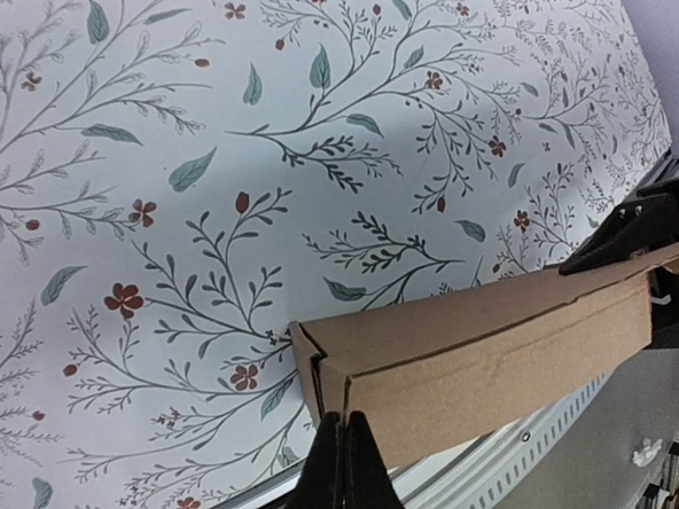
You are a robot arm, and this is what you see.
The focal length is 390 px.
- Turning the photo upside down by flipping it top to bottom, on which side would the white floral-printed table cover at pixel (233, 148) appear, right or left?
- left
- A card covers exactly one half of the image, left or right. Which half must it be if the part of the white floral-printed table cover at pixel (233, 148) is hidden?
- left
